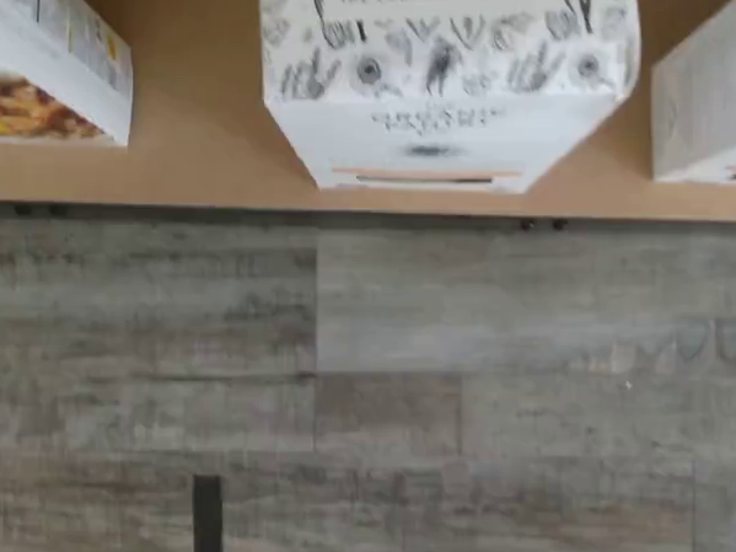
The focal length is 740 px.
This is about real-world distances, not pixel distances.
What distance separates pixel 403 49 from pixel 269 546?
361 mm

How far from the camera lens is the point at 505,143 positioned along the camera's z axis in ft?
0.999

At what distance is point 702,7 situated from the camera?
426mm

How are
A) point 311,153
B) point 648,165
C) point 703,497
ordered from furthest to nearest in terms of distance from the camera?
point 703,497, point 648,165, point 311,153

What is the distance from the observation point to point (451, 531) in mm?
485

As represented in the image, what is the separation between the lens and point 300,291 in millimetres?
499

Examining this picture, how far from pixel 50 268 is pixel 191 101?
0.165m

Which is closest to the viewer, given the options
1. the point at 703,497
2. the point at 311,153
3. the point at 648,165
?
the point at 311,153

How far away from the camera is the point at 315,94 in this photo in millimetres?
246

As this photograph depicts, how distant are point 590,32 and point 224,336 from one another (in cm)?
33.1

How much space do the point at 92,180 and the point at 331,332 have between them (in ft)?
0.574

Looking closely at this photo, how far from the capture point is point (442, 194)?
1.380 ft

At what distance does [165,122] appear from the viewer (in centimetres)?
43.0

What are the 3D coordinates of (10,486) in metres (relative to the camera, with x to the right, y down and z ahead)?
(-0.238, 0.140, 0.498)

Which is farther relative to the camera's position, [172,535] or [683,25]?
[172,535]

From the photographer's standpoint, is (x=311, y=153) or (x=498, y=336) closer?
(x=311, y=153)

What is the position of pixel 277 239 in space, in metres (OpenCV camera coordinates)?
(-0.062, -0.025, 0.501)

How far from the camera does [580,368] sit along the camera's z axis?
19.22 inches

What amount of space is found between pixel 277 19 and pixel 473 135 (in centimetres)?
9.0

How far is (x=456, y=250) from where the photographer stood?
1.630 feet

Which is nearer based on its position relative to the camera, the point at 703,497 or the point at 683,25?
the point at 683,25

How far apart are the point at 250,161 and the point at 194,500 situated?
22.9 centimetres

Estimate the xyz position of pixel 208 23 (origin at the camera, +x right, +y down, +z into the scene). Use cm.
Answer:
(-9.2, -14.4, 43.2)
